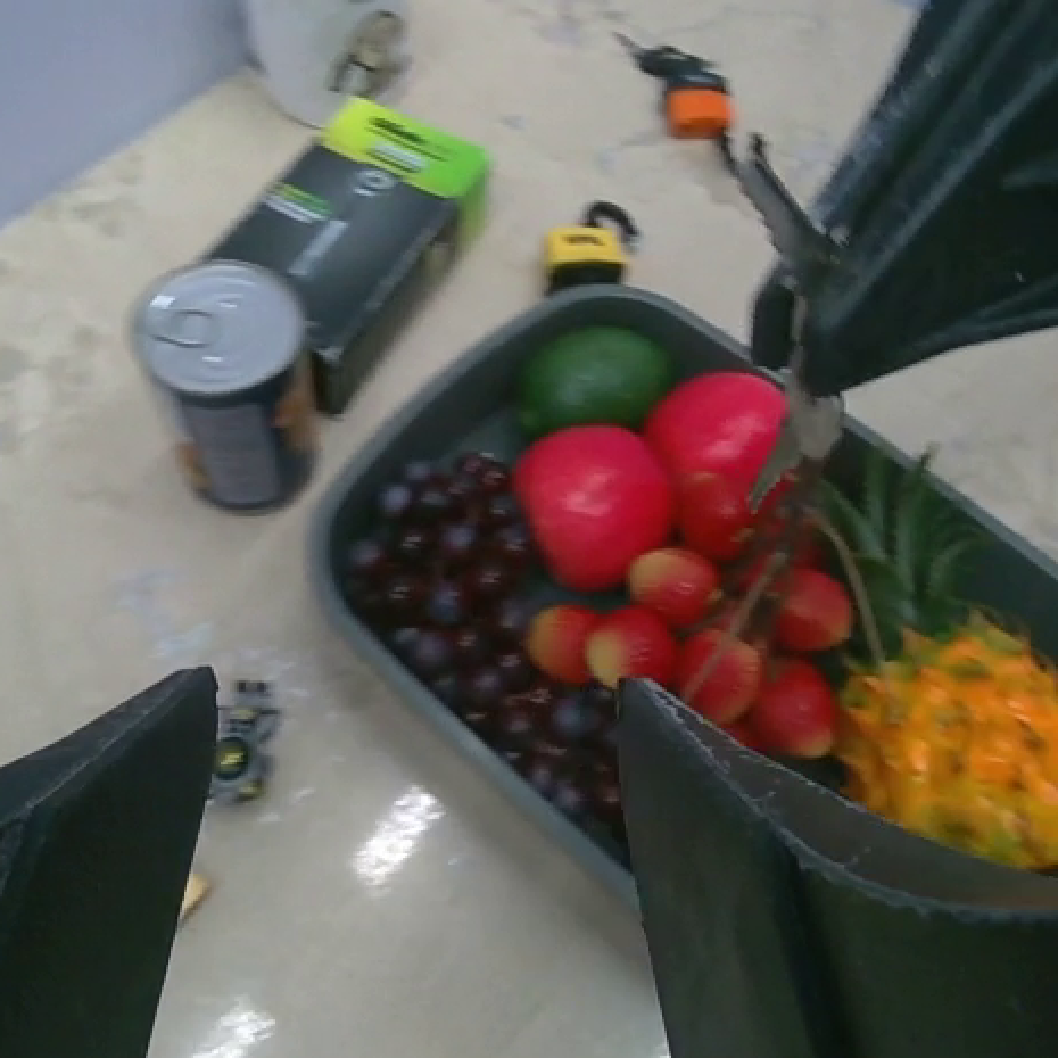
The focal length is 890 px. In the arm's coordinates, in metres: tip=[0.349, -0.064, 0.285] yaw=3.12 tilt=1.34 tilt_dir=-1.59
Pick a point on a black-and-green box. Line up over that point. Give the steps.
Black-and-green box: pixel (356, 217)
Going straight down, the gripper lands at: (423, 905)
Gap right in the picture ~ -0.044 m
Gap up in the picture ~ 0.353 m
Picture right, in the arm's axes = (cos(yaw), sin(yaw)) = (cos(3.12), sin(3.12)) = (-1.000, 0.022)
Picture up, in the arm's axes = (-sin(yaw), cos(yaw)) = (-0.022, -1.000)
Move = gap right * picture right + gap up * picture up = -0.044 * (-1.000, 0.022) + 0.353 * (-0.022, -1.000) = (0.036, -0.354) m
Goal = tip + move = (0.349, -0.064) + (0.036, -0.354) = (0.385, -0.418) m
Length of the move = sqrt(0.036**2 + (-0.354)**2) = 0.356 m
Lined up to begin with (within 0.02 m)? 0.356 >= 0.02, so no
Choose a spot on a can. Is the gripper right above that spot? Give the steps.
Can: pixel (228, 374)
Going straight down, the gripper lands at: (423, 905)
Gap right in the picture ~ -0.085 m
Gap up in the picture ~ 0.197 m
Picture right, in the arm's axes = (cos(yaw), sin(yaw)) = (cos(3.12), sin(3.12)) = (-1.000, 0.022)
Picture up, in the arm's axes = (-sin(yaw), cos(yaw)) = (-0.022, -1.000)
Move = gap right * picture right + gap up * picture up = -0.085 * (-1.000, 0.022) + 0.197 * (-0.022, -1.000) = (0.081, -0.199) m
Goal = tip + move = (0.349, -0.064) + (0.081, -0.199) = (0.430, -0.263) m
Length of the move = sqrt(0.081**2 + (-0.199)**2) = 0.215 m
Lined up (within 0.02 m)? 0.215 >= 0.02, so no
